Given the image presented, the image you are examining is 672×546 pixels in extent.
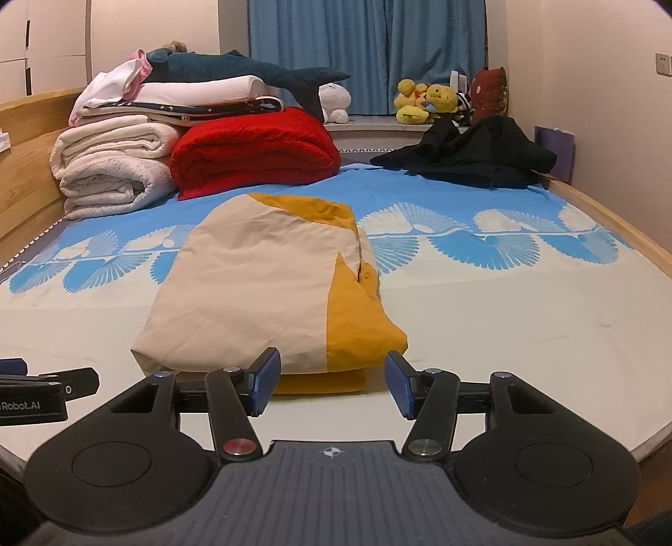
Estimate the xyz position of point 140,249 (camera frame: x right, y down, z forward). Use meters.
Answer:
(-0.489, -0.085, 0.675)

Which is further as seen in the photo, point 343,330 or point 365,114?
point 365,114

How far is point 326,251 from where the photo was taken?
0.47 metres

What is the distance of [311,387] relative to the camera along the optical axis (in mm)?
313

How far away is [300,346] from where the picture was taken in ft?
0.97

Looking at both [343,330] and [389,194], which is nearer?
[343,330]

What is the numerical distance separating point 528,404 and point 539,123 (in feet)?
6.01

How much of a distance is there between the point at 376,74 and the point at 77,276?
2.06m

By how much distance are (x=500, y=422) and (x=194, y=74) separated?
1.33 meters

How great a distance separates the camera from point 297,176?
995mm

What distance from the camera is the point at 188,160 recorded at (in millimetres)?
896

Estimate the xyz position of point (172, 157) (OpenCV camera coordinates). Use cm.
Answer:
(-54.2, -41.9, 88.1)

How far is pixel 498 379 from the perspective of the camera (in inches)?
3.31

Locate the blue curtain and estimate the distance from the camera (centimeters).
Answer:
(365, 50), 168.4 centimeters

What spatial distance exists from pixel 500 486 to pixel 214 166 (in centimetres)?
108.2

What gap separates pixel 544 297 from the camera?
44.3cm

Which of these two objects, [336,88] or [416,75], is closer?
[336,88]

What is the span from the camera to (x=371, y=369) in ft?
1.10
